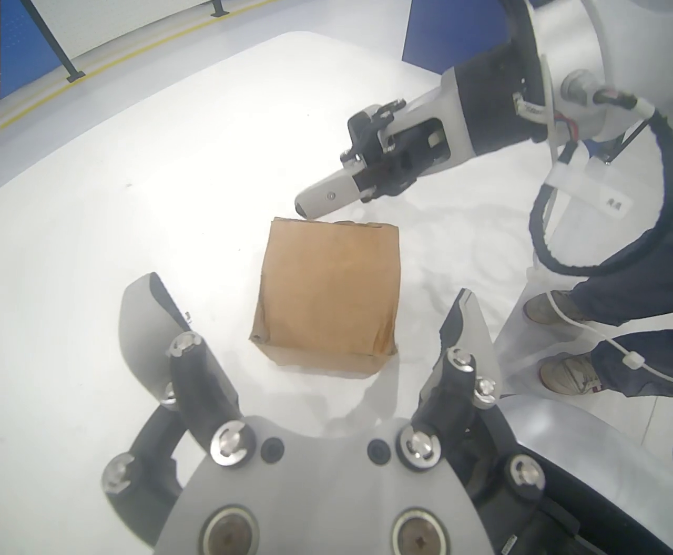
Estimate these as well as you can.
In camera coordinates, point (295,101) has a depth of 0.38 m.
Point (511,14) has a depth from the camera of 0.11 m.
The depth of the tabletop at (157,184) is 0.30 m.
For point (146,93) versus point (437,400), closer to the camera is point (437,400).
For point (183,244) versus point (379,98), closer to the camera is point (183,244).
